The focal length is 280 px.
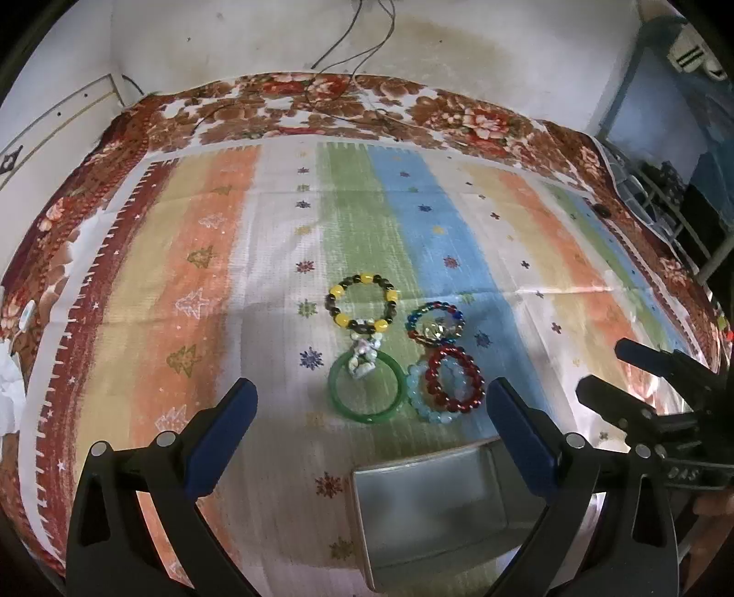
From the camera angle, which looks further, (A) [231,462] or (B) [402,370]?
(B) [402,370]

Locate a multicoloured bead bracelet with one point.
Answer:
(435,322)

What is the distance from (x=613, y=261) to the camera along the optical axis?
497 millimetres

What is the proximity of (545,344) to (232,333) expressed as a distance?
0.367 metres

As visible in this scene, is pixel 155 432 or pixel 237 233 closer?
pixel 155 432

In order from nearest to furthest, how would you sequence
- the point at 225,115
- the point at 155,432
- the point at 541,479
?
the point at 541,479 → the point at 155,432 → the point at 225,115

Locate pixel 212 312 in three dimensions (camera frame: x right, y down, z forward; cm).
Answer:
(-16.8, 0.9, 26.3)

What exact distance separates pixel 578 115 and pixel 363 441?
150.8 cm

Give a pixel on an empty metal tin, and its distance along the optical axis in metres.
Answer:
(441, 510), 0.188 metres

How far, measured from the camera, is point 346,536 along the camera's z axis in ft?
0.547

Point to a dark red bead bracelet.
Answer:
[455,379]

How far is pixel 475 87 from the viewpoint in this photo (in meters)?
0.779

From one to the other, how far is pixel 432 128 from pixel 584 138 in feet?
2.536

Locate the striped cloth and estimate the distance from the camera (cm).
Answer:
[459, 230], 41.1 cm

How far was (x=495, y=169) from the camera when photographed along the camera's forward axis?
0.611m

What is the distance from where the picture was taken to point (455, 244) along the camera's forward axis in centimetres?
38.9

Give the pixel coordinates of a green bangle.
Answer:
(367, 388)

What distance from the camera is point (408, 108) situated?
0.710 meters

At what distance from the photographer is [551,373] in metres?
0.286

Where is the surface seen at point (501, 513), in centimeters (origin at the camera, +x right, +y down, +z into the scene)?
(11.8, 19.2, 18.4)

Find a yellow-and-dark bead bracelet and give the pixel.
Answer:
(363,303)

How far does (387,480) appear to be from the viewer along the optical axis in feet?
0.656

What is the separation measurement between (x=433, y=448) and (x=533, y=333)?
0.662ft
